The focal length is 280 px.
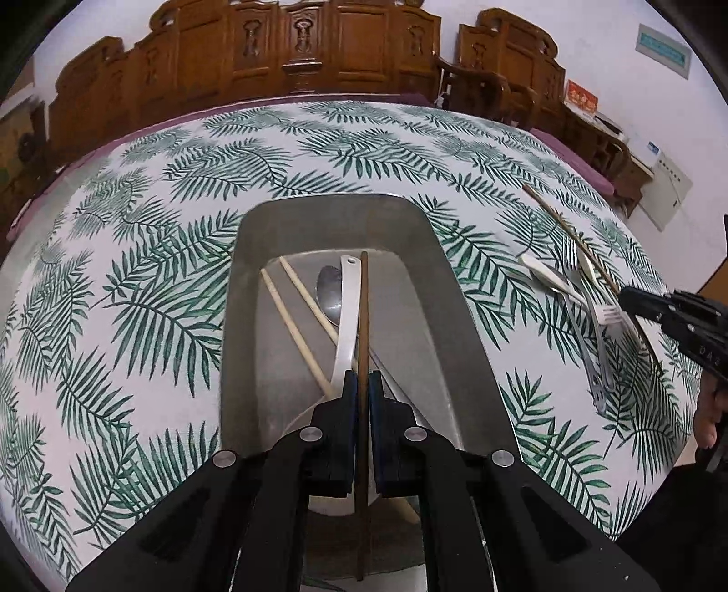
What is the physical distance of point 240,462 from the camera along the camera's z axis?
65 mm

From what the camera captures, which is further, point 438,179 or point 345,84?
point 345,84

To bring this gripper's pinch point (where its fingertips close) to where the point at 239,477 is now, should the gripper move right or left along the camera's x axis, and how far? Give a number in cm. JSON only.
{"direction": "left", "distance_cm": 3.4}

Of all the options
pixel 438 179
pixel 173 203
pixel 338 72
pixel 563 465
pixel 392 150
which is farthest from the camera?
pixel 338 72

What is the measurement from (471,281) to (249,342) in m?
0.18

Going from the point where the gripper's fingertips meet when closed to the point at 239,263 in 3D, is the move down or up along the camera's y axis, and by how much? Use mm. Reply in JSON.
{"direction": "up", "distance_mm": 62}

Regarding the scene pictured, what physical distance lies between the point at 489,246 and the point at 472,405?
173 mm

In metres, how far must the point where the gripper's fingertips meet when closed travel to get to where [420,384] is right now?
0.05

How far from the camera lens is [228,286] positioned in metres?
0.13

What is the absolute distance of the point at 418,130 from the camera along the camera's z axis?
416 mm

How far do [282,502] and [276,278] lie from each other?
0.558 ft

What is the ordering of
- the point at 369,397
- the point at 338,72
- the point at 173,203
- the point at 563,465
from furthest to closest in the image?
the point at 338,72, the point at 173,203, the point at 563,465, the point at 369,397

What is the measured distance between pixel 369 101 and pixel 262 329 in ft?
3.54

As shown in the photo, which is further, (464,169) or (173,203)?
(464,169)

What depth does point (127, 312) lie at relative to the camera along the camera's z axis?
175 millimetres

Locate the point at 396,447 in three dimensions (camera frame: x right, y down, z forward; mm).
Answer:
(10, 42, 77)

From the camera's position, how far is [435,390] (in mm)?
167

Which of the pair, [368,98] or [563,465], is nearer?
[563,465]

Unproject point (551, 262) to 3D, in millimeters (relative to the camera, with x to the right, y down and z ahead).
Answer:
(205, -51, 253)

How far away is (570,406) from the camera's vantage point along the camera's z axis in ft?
0.54

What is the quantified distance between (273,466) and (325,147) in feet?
1.26

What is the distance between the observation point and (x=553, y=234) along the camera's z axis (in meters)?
0.29

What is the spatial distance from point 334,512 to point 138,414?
145 mm

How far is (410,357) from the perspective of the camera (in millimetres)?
178

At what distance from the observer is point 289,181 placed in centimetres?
28.4

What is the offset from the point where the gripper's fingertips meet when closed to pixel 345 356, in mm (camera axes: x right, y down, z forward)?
(-9, -12, 5)

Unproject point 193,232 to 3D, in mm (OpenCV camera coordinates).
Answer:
(-166, -75, 229)
